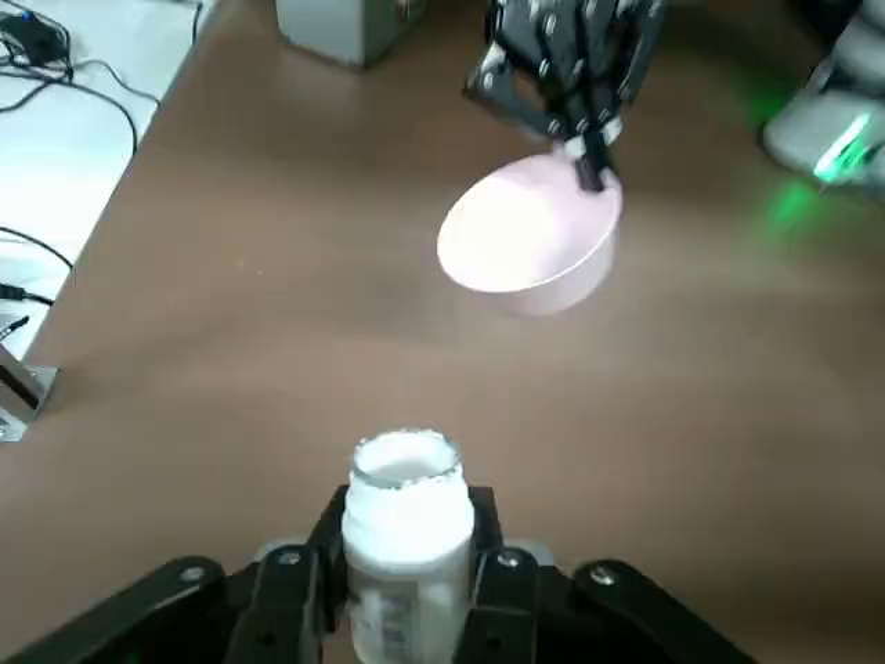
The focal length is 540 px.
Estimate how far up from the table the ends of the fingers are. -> 31.9 centimetres
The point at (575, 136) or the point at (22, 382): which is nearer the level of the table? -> the point at (22, 382)
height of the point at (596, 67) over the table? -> 30.9 centimetres
